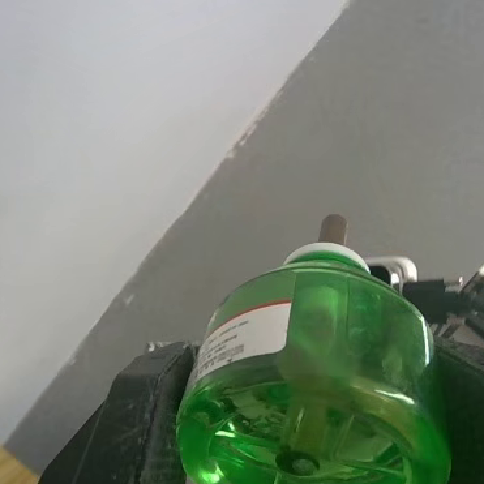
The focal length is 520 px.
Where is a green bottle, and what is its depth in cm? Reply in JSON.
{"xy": [311, 427], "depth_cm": 7.8}
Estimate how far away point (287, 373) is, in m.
0.07
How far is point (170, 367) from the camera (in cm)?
8.5
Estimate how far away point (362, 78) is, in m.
0.62
